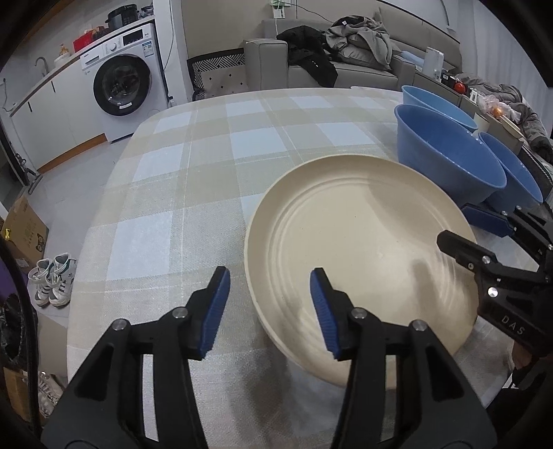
<question>quick q: the spot at column 227, row 90 under 4000mm from the cam? True or false?</question>
<answer>true</answer>
<question>What's the 3D distance the spot at column 408, row 213 to the spot at column 228, row 124? Roughly is fine.</question>
<answer>about 369mm</answer>
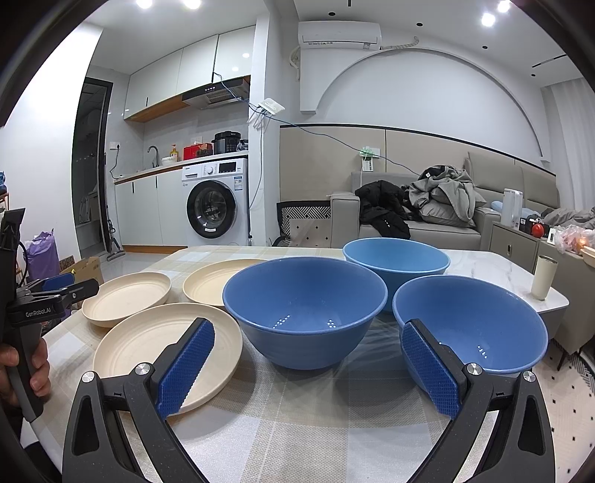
<question>quick q: the spot at column 259, row 228 under 4000mm from the cam? True or false?</question>
<answer>true</answer>
<question>What's the 3D distance the spot at column 150, row 124 to the spot at column 259, row 228? Roughly is fine.</question>
<answer>about 2480mm</answer>
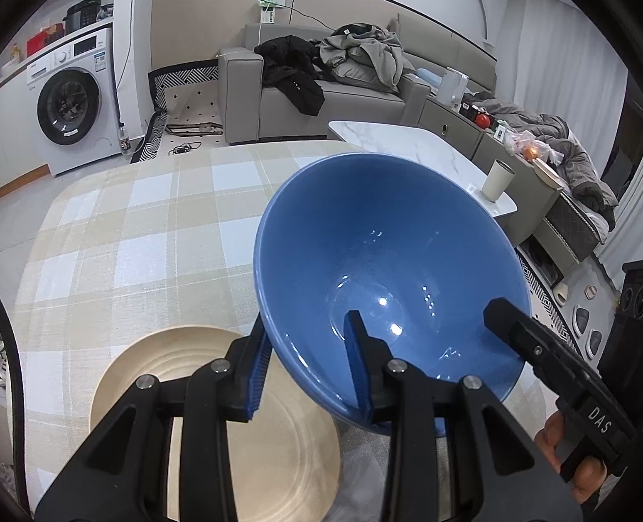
<question>quick q: the spot at column 167, row 220 under 880mm from the cam? True or false?</question>
<answer>true</answer>
<question>What's the 3D distance the spot at column 375, row 156 to the spot at column 153, row 353? Roughly is fine.</question>
<answer>about 281mm</answer>
